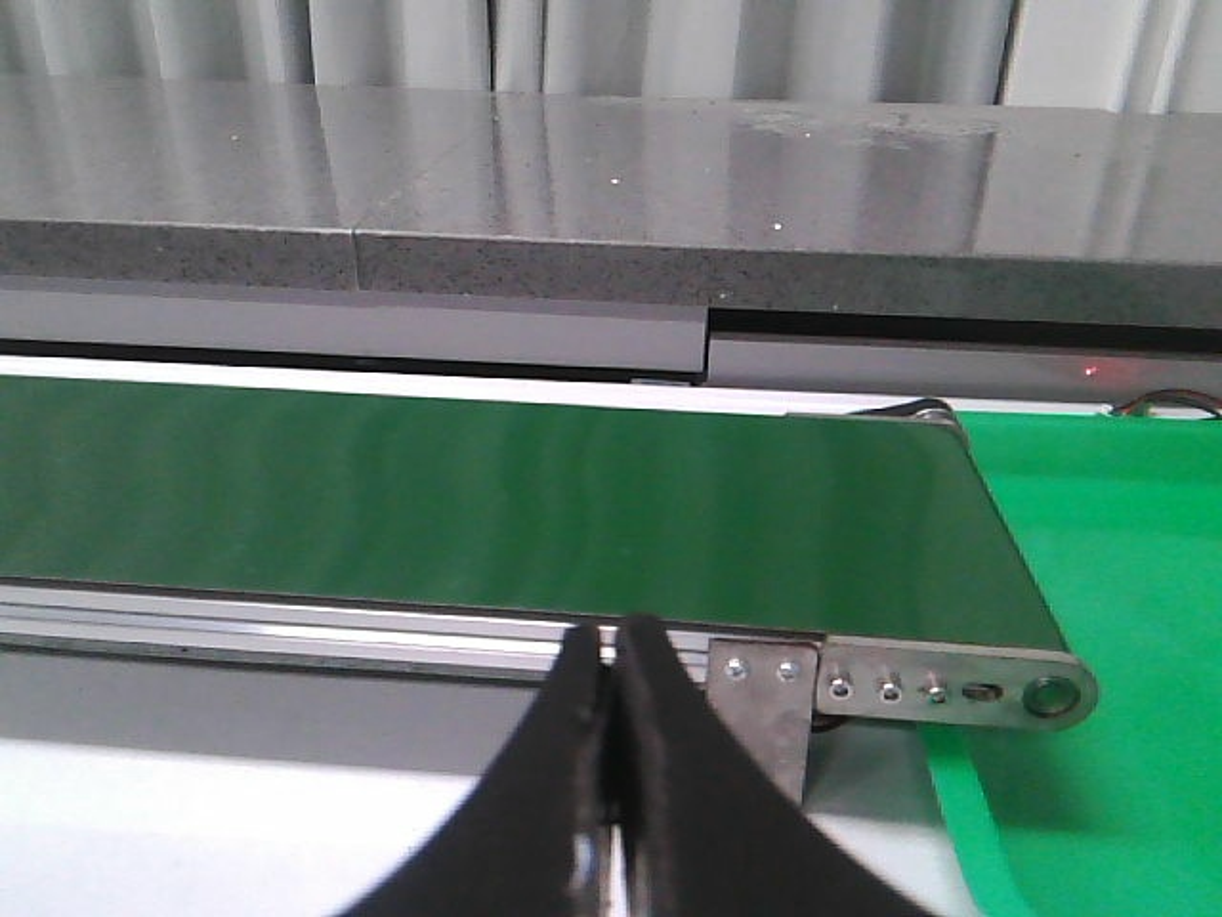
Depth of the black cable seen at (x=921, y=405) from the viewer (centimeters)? The black cable seen at (x=921, y=405) sits about 43.1 cm away.
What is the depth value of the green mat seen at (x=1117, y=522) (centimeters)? Estimated at 46.7 cm.
